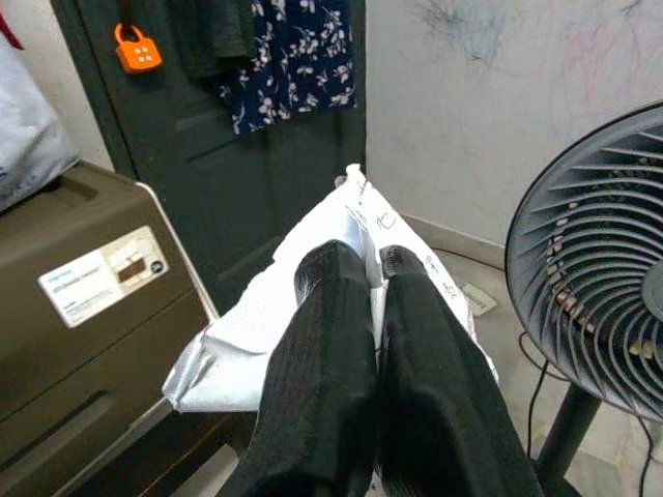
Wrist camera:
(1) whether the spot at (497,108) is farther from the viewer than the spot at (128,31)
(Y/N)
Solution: Y
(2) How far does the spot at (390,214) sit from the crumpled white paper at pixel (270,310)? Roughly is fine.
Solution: 4 cm
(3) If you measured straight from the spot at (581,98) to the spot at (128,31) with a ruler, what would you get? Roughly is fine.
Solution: 94 cm
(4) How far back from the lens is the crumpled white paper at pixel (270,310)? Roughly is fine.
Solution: 11 cm
